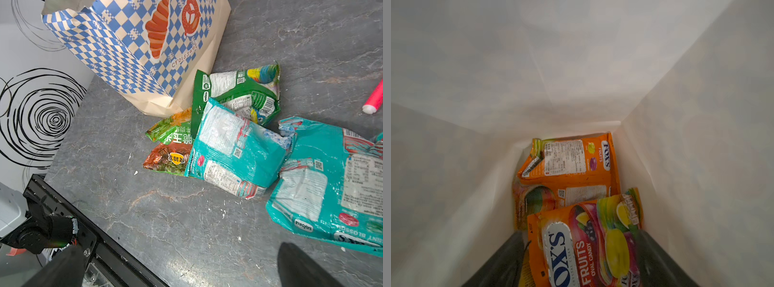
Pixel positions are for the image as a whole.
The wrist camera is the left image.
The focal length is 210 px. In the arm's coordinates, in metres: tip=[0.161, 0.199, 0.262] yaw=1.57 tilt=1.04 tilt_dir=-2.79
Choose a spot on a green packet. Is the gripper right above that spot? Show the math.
Green packet: pixel (240, 89)
Where the gripper would land: (272, 250)
Gap right in the picture ~ 0.005 m (as if seen from straight overhead; perspective puts the point's pixel left of the landing spot)
Gap up in the picture ~ 0.219 m
Picture right, in the arm's axes = (cos(yaw), sin(yaw)) = (cos(1.57), sin(1.57)) = (0.001, 1.000)
Picture up, in the arm's axes = (-sin(yaw), cos(yaw)) = (-1.000, 0.001)
Move = gap right * picture right + gap up * picture up = 0.005 * (0.001, 1.000) + 0.219 * (-1.000, 0.001) = (-0.219, 0.005) m
New position = tip + move = (0.161, 0.199) + (-0.219, 0.005) = (-0.058, 0.204) m
Distance to move = sqrt((-0.219)**2 + 0.005**2) = 0.219 m
Lined up (within 0.02 m)? 0.219 >= 0.02, so no
